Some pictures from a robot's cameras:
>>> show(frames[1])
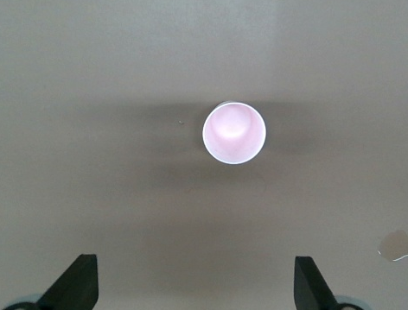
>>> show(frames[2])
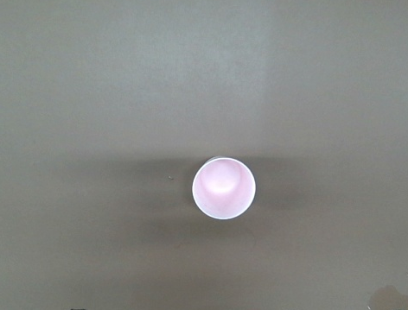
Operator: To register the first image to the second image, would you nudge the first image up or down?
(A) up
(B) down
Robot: (B)
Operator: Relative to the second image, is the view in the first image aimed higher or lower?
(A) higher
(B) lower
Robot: (B)
